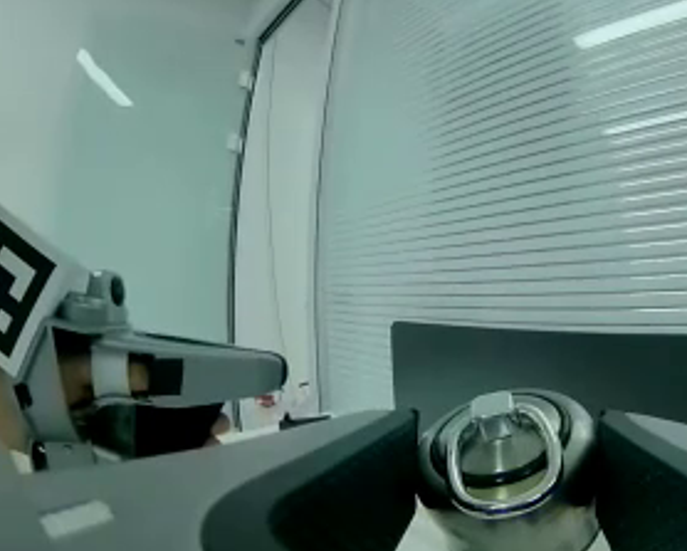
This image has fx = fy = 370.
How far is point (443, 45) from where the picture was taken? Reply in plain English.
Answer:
The depth is 66.7 cm.
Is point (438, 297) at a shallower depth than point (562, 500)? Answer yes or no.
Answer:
no
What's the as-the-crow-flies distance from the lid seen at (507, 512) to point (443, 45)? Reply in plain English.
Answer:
Straight line: 80.5 cm.
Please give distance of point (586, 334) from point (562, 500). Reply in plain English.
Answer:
Approximately 38.2 cm.
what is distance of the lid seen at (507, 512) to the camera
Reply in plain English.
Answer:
The lid seen at (507, 512) sits about 7.5 cm away.
